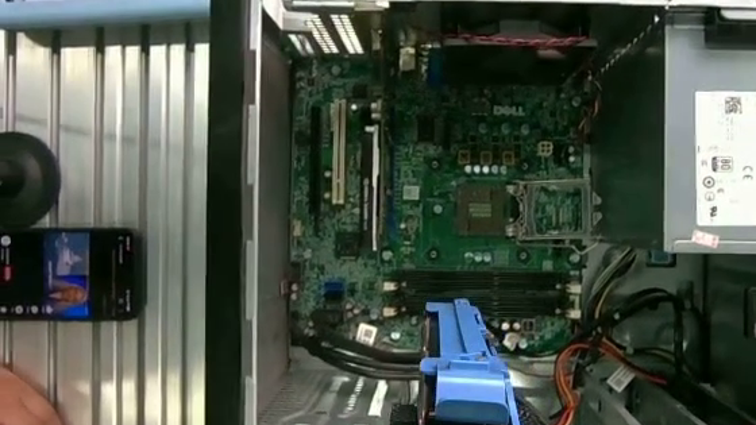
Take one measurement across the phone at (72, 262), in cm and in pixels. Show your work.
Physical span ≈ 7.8 cm
Edge pixels: (72, 230), (72, 320)
Span in pixels = 320 - 230 = 90 px
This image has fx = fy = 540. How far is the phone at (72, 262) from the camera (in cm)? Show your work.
Depth = focal length · physical span / span in pixels = 540 · 7.8 / 90 = 46.8 cm
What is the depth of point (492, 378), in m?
0.137
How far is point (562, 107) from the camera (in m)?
0.448
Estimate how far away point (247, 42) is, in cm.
29.7
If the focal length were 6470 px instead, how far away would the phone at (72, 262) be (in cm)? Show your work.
Depth = focal length · physical span / span in pixels = 6470 · 7.8 / 90 = 560.7 cm
